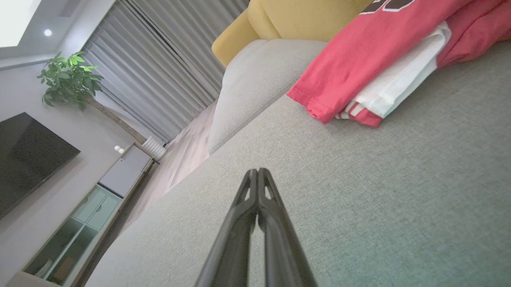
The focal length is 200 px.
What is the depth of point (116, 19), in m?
2.990
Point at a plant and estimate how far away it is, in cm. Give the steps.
Position in the image: (68, 79)
Endpoints: (46, 104), (87, 64)
Apparent size = √((87 − 46)² + (104 − 64)²) = 57 px
True size ≈ 78.8 cm
Distance from the camera = focal length × true size ÷ apparent size = 200 × 78.8 ÷ 57 = 276.5 cm
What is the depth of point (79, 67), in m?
2.721
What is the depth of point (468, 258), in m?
0.103
